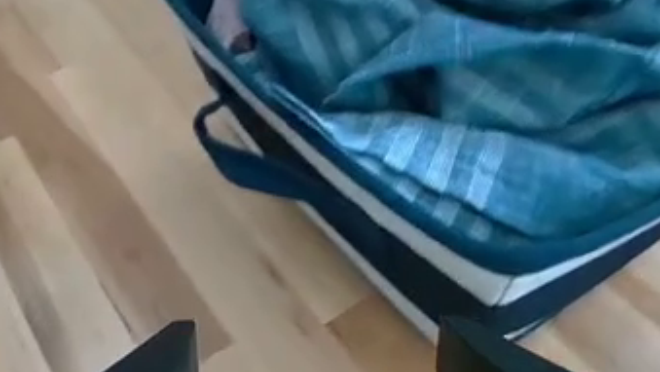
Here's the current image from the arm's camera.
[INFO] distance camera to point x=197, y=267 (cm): 35.7
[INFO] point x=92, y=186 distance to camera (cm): 39.8
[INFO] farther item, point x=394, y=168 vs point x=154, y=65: point x=154, y=65
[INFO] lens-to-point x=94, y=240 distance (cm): 37.0
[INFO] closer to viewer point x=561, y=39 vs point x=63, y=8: point x=561, y=39
